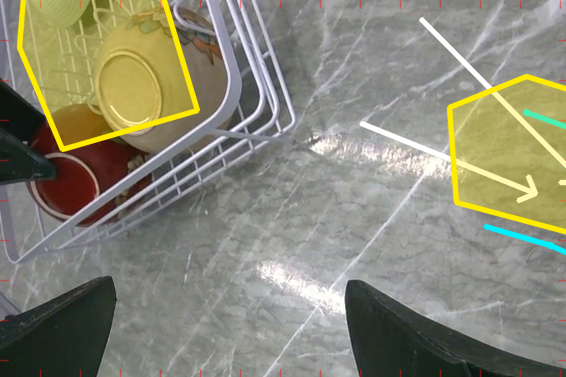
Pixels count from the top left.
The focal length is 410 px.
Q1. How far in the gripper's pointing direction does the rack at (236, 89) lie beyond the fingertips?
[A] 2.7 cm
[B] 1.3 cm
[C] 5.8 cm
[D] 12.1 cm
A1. D

